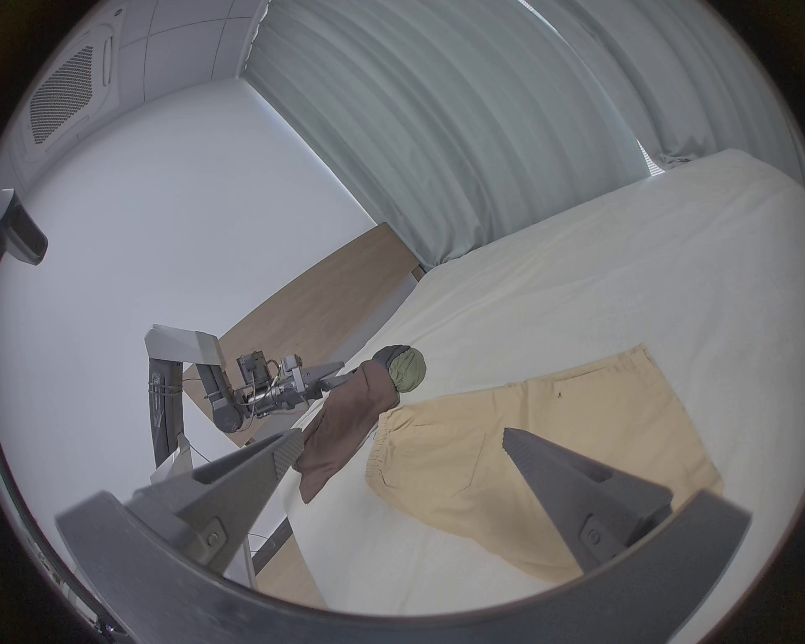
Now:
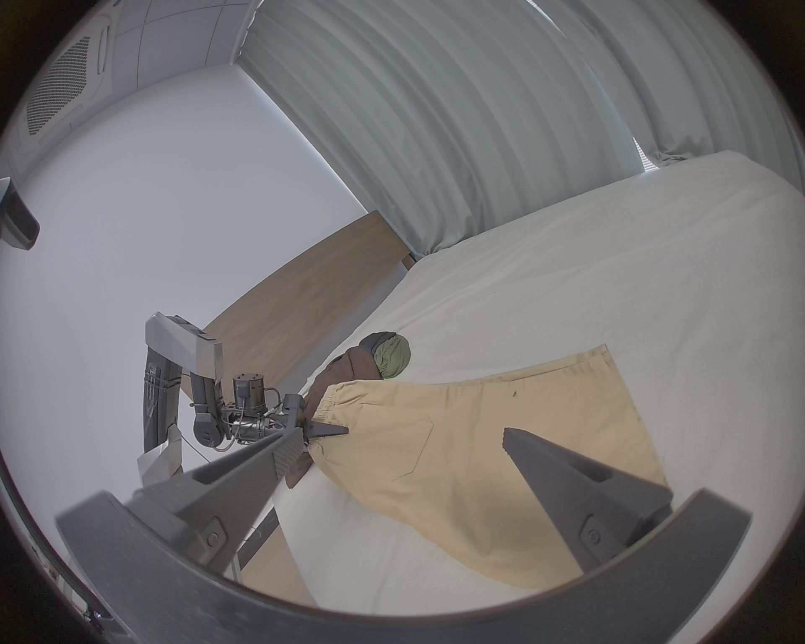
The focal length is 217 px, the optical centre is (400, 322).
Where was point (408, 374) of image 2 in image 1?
[425, 388]
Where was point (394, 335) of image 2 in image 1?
[408, 348]
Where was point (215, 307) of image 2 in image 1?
[227, 320]
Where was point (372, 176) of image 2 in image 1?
[380, 188]
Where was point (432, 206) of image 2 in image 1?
[440, 217]
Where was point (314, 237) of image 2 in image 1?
[324, 250]
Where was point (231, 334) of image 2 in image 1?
[243, 347]
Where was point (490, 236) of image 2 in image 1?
[499, 246]
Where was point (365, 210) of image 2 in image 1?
[374, 222]
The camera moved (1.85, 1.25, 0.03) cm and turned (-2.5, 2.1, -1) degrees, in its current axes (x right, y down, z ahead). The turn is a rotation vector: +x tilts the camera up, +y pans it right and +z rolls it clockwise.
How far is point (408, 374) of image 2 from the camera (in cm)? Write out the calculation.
In image 1: (425, 388)
Lens distortion: small
Without the rotation = (425, 388) rotated by (2.5, -2.1, 1) degrees = (416, 378)
Disparity in x = 416 - 408 = 8 px, too small to triangulate
Estimated depth ≈ 52.2 cm
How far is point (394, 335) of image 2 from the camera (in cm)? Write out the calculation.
In image 1: (408, 348)
Lens distortion: small
Without the rotation = (408, 348) rotated by (2.5, -2.1, 1) degrees = (400, 338)
Disparity in x = 400 - 394 = 6 px, too small to triangulate
Estimated depth ≈ 69.1 cm
